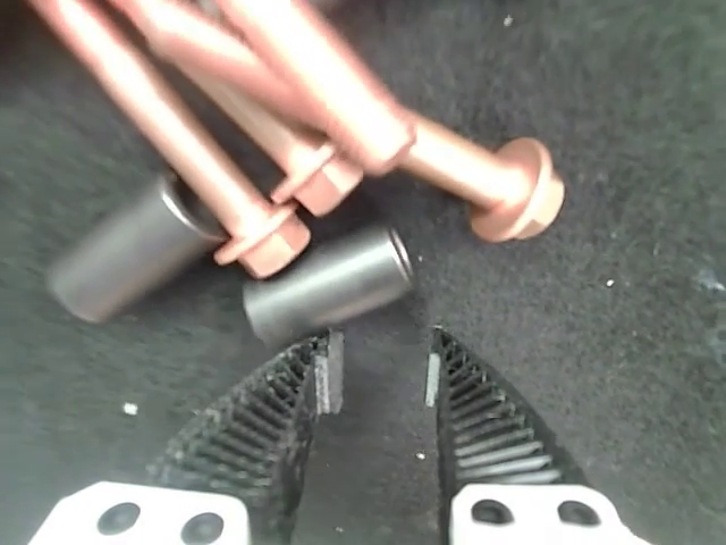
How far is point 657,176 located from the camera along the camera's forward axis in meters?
0.12

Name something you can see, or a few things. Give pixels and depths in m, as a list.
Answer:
- bolts (465, 170): 0.103 m
- sleeve (330, 285): 0.116 m

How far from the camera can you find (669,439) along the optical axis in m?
0.15

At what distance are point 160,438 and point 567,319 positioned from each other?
0.13 meters

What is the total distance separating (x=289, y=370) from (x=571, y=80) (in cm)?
8.5

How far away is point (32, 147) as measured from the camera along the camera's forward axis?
4.58 inches

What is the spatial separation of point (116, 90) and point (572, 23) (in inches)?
3.45

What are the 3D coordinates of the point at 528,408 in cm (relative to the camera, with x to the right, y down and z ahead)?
(3.2, 2.7, 9.8)

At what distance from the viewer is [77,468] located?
171 millimetres

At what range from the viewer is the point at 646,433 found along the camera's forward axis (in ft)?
0.49

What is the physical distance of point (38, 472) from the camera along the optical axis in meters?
0.17

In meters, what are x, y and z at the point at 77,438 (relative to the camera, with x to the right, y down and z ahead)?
(-0.089, 0.055, 0.164)

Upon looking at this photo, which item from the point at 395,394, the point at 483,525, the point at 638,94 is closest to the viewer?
the point at 483,525

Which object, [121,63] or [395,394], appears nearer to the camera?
[121,63]

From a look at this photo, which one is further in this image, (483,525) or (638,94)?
(638,94)

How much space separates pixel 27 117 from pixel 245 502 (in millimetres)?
94

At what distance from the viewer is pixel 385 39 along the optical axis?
0.10 m

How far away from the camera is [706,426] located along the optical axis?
0.487 ft
